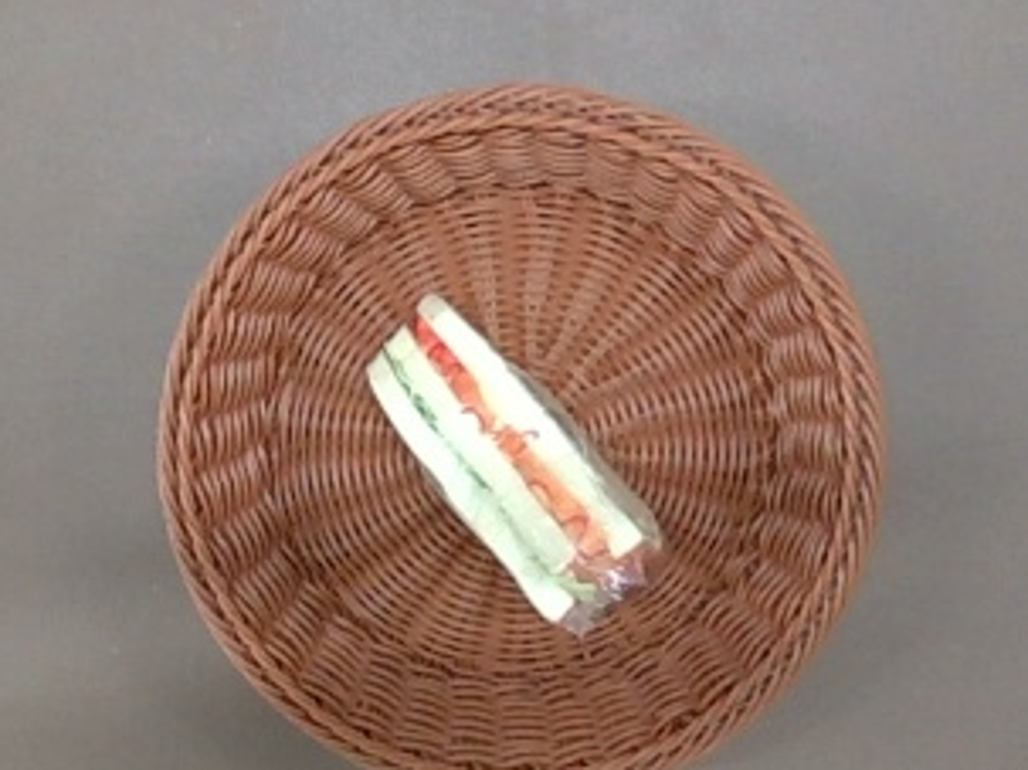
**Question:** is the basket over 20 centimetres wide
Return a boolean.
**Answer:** True

